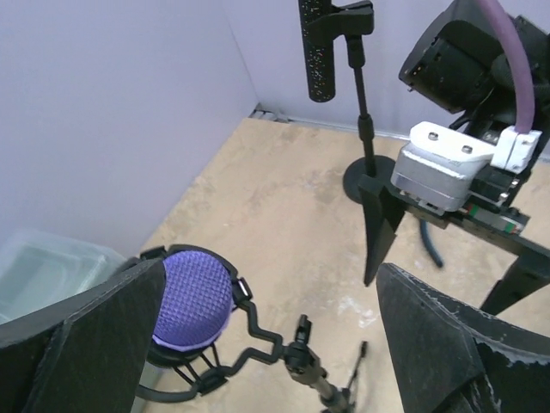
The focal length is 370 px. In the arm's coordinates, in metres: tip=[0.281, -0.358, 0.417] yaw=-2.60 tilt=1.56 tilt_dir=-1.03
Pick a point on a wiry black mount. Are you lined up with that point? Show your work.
Wiry black mount: at (256, 327)
Spot straight below the gripper: below the image
Gap right in the image: about -0.044 m
Gap up in the image: about 0.024 m
Image right, in the arm's axes = (cos(yaw), sin(yaw)) = (cos(-2.60), sin(-2.60)) = (-0.857, -0.516)
Image up, in the arm's axes = (-sin(yaw), cos(yaw)) = (0.516, -0.857)
Move = gap right * image right + gap up * image up = -0.044 * (-0.857, -0.516) + 0.024 * (0.516, -0.857) = (0.050, 0.002) m
Target = tip + move = (0.281, -0.358) + (0.050, 0.002) = (0.331, -0.356) m
Distance to move = sqrt(0.050^2 + 0.002^2) = 0.050 m
Lined up (within 0.02 m)? 0.050 >= 0.02, so no
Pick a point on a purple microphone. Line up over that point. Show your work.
Purple microphone: at (192, 297)
Spot straight below the gripper: below the image
Gap right in the image: about -0.049 m
Gap up in the image: about 0.008 m
Image right, in the arm's axes = (cos(yaw), sin(yaw)) = (cos(-2.60), sin(-2.60)) = (-0.857, -0.516)
Image up, in the arm's axes = (-sin(yaw), cos(yaw)) = (0.516, -0.857)
Move = gap right * image right + gap up * image up = -0.049 * (-0.857, -0.516) + 0.008 * (0.516, -0.857) = (0.046, 0.018) m
Target = tip + move = (0.281, -0.358) + (0.046, 0.018) = (0.327, -0.340) m
Distance to move = sqrt(0.046^2 + 0.018^2) = 0.049 m
Lined up before the move (within 0.02 m)? 0.049 >= 0.02, so no
